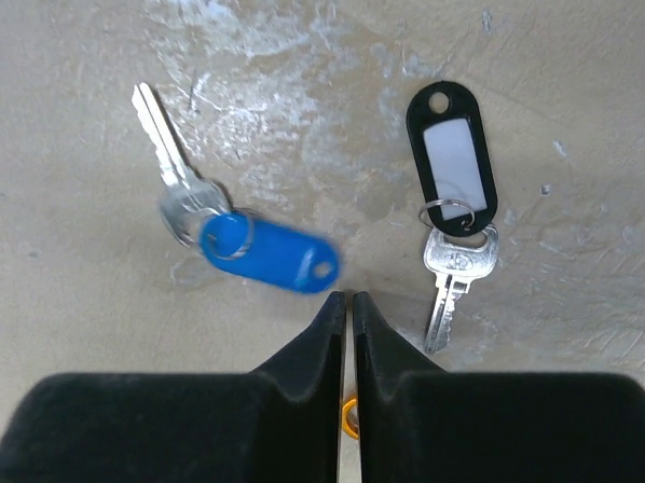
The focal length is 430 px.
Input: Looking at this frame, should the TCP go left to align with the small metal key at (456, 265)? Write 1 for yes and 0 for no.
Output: 0
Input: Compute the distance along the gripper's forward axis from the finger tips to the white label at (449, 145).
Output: Close to 27 millimetres.
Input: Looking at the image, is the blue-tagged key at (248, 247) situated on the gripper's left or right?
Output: I'm going with left.
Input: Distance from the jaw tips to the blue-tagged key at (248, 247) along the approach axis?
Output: Around 10 millimetres to go.
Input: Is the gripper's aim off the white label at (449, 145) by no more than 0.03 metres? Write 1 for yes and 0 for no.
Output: 0
